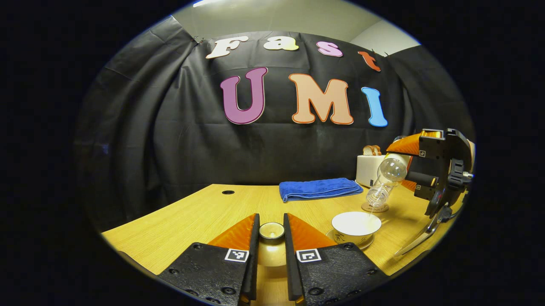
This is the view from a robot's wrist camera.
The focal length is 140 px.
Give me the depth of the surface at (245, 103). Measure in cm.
Its depth is about 62.0 centimeters.
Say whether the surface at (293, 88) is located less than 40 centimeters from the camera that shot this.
nope
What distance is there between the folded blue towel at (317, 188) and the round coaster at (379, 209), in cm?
About 27.1 centimeters apart.
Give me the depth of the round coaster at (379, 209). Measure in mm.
The round coaster at (379, 209) sits about 242 millimeters away.
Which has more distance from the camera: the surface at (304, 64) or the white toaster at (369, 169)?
The surface at (304, 64) is deeper.
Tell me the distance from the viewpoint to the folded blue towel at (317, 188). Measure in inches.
I'd say 19.4 inches.
